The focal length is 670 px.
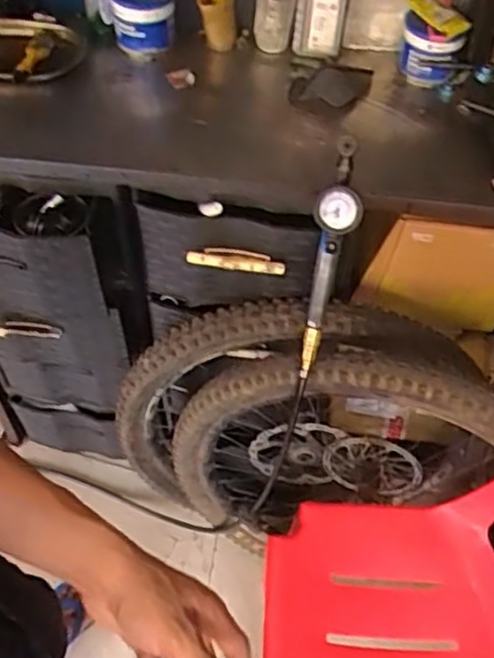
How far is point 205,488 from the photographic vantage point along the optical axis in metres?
1.233

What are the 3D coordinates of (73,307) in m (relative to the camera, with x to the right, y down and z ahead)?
(-0.264, -0.035, 1.043)

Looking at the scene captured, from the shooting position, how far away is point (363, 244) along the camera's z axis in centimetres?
104.1

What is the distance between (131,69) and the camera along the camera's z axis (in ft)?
3.614

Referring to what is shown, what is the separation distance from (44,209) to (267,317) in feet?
1.165

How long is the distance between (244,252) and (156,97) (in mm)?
347

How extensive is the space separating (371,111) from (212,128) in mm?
255

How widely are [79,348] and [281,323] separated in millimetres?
413

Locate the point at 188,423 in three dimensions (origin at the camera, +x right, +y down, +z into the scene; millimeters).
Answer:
(-93, 150, 1106)

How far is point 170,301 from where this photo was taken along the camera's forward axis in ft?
3.564

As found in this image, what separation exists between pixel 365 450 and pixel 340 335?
0.901ft

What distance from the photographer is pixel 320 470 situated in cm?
124.2

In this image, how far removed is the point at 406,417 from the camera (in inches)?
51.42

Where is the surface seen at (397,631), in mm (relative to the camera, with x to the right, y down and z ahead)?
(218, 435, 994)

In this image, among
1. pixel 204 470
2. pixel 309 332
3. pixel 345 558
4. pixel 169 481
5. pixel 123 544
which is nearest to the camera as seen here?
pixel 123 544

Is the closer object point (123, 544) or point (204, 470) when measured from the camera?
point (123, 544)

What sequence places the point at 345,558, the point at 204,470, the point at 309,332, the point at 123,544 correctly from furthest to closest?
the point at 204,470
the point at 345,558
the point at 309,332
the point at 123,544

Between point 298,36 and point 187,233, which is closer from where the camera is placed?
point 187,233

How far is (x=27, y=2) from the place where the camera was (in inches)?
43.72

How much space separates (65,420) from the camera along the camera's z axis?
4.745 feet

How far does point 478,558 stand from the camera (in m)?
1.015

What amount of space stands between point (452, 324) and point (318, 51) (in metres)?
0.527
